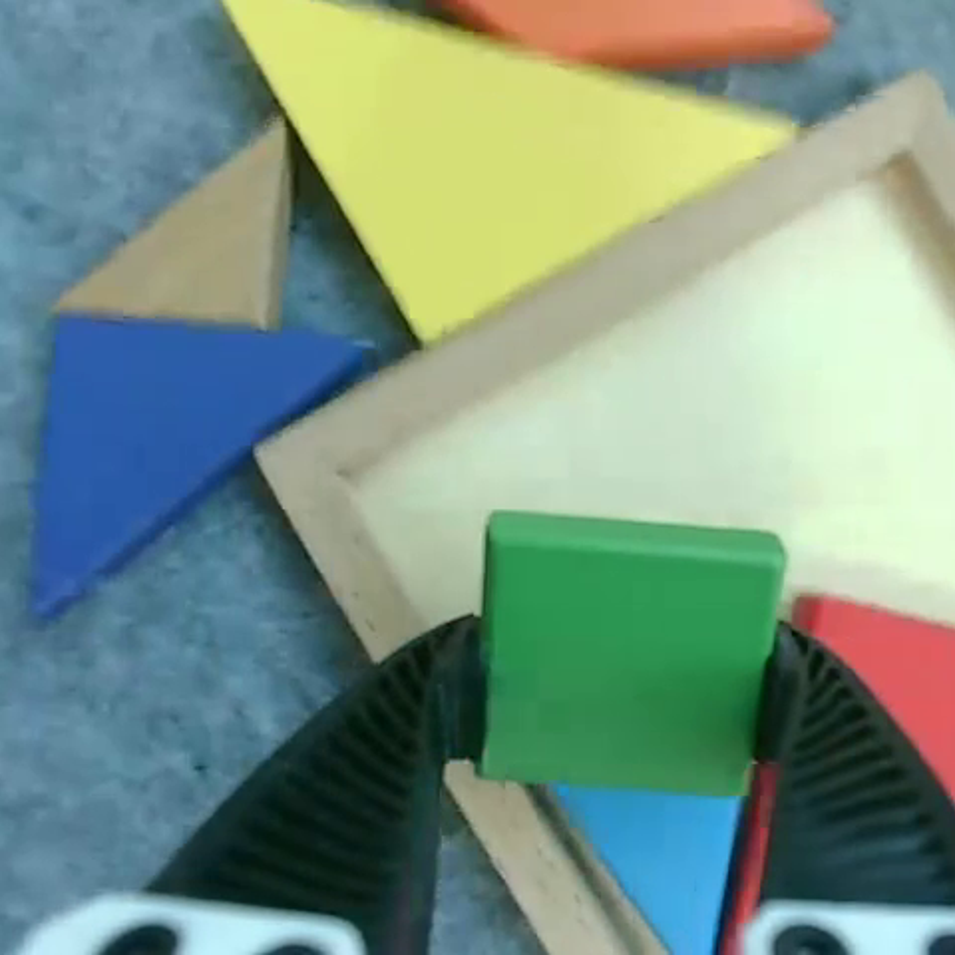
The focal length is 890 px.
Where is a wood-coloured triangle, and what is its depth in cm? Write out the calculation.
Position in the image: (207, 259)
Edges: (165, 209), (262, 328)
Span in pixels = √((262 − 165)² + (328 − 209)²) = 154 px
Real span ≈ 2.3 cm
Distance = focal length × real span ÷ span in pixels = 890 × 2.3 ÷ 154 = 13.3 cm
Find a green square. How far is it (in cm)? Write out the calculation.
Position in the image: (629, 631)
Edges: (484, 644), (763, 666)
Span in pixels = √((763 − 484)² + (666 − 644)²) = 280 px
Real span ≈ 3.5 cm
Distance = focal length × real span ÷ span in pixels = 890 × 3.5 ÷ 280 = 11.1 cm
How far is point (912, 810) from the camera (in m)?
0.09
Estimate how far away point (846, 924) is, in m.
0.07
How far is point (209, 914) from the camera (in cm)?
7.2
